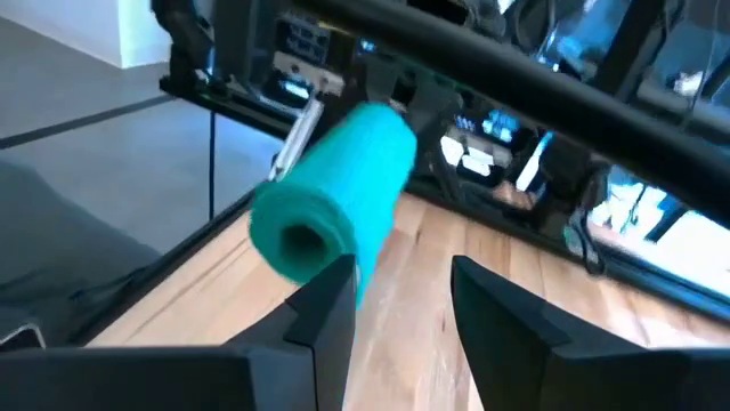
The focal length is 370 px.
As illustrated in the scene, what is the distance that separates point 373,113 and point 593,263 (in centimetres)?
46.6

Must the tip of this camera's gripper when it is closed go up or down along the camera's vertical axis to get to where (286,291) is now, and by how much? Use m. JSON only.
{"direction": "down", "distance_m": 0.059}

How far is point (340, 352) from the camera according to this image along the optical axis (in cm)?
8.1

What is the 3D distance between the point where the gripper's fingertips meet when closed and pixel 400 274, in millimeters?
299

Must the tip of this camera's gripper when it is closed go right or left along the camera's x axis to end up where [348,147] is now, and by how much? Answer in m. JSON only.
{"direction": "left", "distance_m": 0.019}

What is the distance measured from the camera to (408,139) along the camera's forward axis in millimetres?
185

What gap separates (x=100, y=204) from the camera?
1.335 meters

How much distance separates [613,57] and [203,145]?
183.0 cm

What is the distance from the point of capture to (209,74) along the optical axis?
23.30 inches

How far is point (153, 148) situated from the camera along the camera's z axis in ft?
5.603

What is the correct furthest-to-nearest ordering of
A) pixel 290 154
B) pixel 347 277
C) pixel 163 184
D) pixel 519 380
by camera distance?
pixel 163 184
pixel 290 154
pixel 347 277
pixel 519 380

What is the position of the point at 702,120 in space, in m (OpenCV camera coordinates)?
(0.621, -0.162, 0.689)

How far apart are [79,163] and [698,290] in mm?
1929

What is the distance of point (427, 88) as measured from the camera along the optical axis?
22.2 cm

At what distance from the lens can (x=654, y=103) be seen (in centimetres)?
71.3

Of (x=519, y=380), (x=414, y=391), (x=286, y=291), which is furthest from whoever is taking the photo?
(x=286, y=291)

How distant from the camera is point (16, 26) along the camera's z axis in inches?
90.84

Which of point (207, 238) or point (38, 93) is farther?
point (38, 93)

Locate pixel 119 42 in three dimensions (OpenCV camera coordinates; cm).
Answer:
(-151.7, -98.2, 219.2)

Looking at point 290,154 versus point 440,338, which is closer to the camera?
point 440,338

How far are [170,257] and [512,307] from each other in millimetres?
329

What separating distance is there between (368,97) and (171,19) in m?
0.454

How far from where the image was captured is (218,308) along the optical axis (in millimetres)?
301

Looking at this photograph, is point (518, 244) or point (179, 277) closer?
point (179, 277)

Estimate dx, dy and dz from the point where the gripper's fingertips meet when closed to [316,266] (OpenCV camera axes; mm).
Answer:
(-29, 1, 14)

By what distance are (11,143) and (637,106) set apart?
82.34 inches

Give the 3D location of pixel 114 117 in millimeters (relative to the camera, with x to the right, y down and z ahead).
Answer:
(-1282, -446, 1821)
